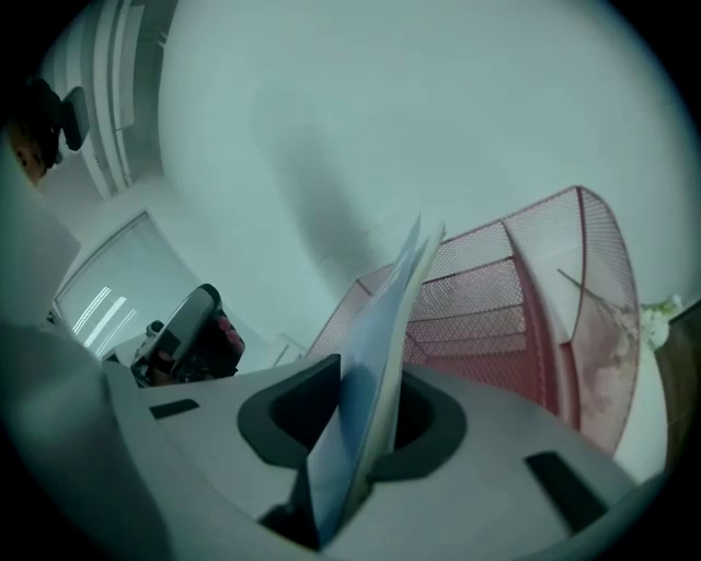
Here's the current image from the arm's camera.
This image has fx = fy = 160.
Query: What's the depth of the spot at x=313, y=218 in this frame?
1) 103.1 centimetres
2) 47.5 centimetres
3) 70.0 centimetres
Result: 2
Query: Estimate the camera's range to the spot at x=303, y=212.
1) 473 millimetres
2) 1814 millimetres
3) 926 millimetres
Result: 1
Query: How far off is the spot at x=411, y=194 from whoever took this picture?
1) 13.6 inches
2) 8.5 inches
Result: 1
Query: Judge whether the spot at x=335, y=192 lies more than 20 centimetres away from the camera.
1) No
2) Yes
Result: 2
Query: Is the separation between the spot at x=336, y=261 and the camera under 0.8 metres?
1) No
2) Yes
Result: 2
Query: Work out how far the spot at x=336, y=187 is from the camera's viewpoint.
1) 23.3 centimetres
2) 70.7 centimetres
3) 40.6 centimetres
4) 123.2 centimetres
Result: 3
